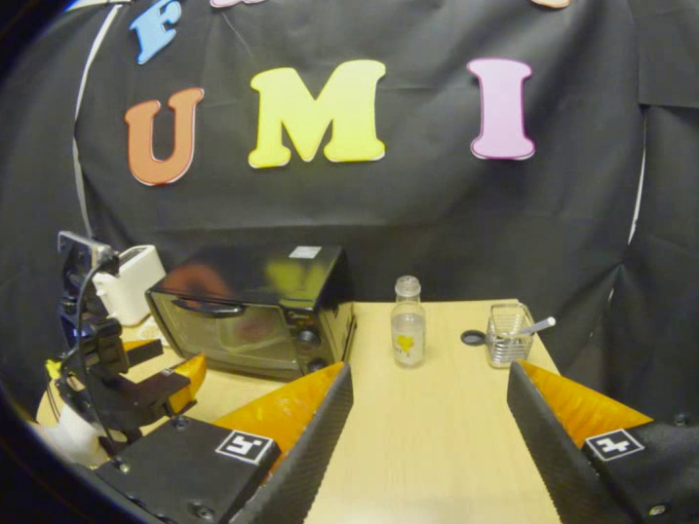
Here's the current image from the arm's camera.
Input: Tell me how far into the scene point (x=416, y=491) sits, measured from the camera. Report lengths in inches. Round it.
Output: Maybe 12 in.
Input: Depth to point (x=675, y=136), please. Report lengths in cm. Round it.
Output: It's about 37 cm away.
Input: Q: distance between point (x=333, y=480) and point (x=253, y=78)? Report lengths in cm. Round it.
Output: That's roughly 93 cm.
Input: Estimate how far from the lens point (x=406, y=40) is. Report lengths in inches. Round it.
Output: Its depth is about 23 in.
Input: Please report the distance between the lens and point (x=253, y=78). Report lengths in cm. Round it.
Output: Somewhere near 66 cm.
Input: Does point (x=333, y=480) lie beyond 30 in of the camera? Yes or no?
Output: no
